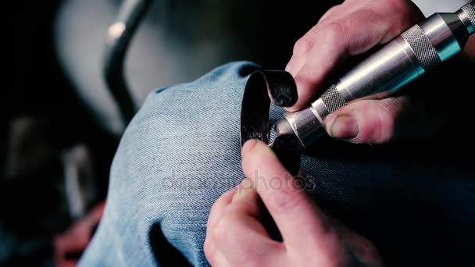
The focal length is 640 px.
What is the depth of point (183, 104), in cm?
42.6
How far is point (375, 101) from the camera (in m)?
0.363
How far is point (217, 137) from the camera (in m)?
0.404
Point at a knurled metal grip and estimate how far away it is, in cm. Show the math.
Pixel: (422, 48)
Opposite edges: (409, 29), (435, 66)
Size in the image = √((435 − 409)² + (66 − 29)²) = 45 px
Physical size ≈ 2.5 cm
Distance = focal length × physical size / size in the image = 640 × 2.5 / 45 = 35.6 cm
